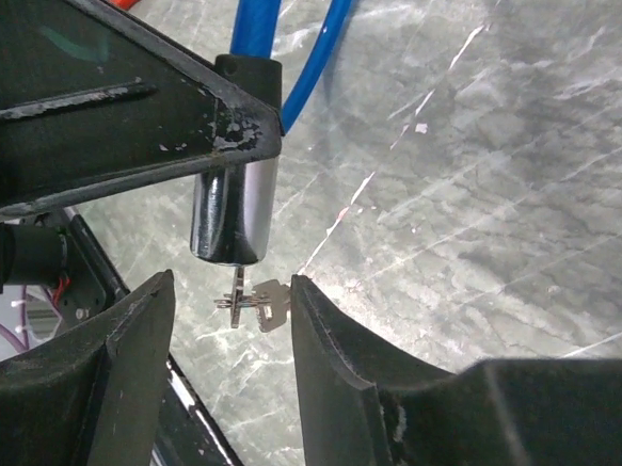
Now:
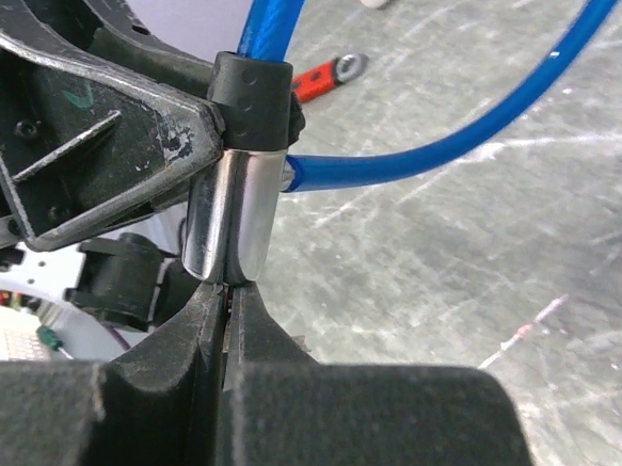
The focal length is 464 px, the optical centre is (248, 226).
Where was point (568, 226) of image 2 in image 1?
[369, 105]
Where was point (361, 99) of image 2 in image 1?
[176, 1]
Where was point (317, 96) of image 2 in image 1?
[133, 4]
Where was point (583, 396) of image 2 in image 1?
[392, 262]
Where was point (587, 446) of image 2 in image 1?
[398, 305]
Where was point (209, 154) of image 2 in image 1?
moved
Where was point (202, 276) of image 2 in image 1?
moved
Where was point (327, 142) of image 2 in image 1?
hidden
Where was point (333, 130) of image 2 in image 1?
hidden
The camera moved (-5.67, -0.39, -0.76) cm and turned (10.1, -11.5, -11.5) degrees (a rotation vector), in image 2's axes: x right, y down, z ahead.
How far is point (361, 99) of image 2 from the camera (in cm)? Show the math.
Match in image 1: (176, 1)
Lens distortion: small
Without the rotation = (176, 1) rotated by (-10.1, 11.5, 11.5) degrees = (306, 95)
Parallax in x = 306 − 361 = -55 px
Pixels from centre = 306 − 248 = 58 px
Depth = (focal length × move right − pixels from centre × move ahead) ÷ parallax = (464 × (-5.67) − 58 × (-0.76)) ÷ (-55) = (-2630.88 − (-44.08)) ÷ (-55) = -2586.8 ÷ (-55) = 47.0 cm
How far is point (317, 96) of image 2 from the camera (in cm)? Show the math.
Match in image 1: (133, 4)
Lens distortion: small
Without the rotation = (133, 4) rotated by (-10.1, 11.5, 11.5) degrees = (267, 93)
Parallax in x = 267 − 317 = -50 px
Pixels from centre = 267 − 248 = 19 px
Depth = (focal length × move right − pixels from centre × move ahead) ÷ parallax = (464 × (-5.67) − 19 × (-0.76)) ÷ (-50) = (-2630.88 − (-14.44)) ÷ (-50) = -2616.44 ÷ (-50) = 52.3 cm
